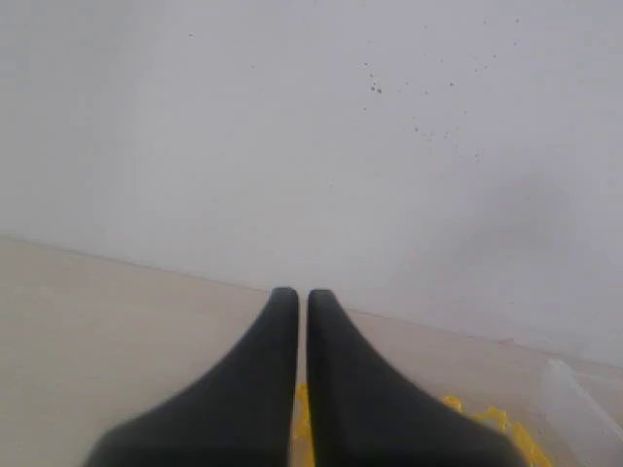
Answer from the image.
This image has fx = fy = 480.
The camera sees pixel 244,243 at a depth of 0.70 m.
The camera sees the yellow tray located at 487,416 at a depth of 0.51 m.
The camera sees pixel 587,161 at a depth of 0.63 m.
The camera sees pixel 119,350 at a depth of 0.50 m.
